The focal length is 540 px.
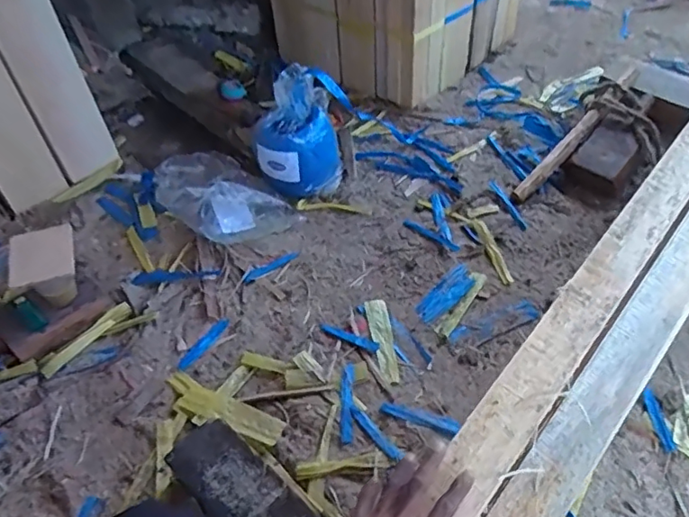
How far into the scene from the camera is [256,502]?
0.695 m

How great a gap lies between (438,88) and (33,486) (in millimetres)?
1228

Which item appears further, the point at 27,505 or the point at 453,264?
the point at 453,264

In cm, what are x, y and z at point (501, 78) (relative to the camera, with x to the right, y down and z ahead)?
(44.8, -50.9, 152.5)

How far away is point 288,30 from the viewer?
1638 mm

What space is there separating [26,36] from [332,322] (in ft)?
2.566

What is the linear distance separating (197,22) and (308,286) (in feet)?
3.249

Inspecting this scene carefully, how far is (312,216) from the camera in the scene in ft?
3.905

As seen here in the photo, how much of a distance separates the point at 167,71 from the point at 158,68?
3.1cm

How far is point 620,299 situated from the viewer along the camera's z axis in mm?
644

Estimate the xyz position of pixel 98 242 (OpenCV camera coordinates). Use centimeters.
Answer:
(-51.2, -3.1, 120.3)

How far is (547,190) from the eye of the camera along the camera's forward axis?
1.174 meters

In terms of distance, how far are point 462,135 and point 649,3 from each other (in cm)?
92.8

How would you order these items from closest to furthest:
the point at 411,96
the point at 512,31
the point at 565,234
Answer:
the point at 565,234 < the point at 411,96 < the point at 512,31

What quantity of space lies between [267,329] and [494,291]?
42.6 centimetres

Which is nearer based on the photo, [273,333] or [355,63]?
[273,333]

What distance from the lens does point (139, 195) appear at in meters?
1.322

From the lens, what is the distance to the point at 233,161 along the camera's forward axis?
134.2 centimetres

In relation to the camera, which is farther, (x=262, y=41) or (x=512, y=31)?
(x=262, y=41)

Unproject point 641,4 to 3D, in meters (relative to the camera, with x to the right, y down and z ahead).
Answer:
(0.952, -0.813, 1.682)

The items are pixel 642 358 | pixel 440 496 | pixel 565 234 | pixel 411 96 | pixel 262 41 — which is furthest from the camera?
pixel 262 41

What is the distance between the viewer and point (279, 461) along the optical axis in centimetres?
80.8

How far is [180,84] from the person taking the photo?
60.66 inches
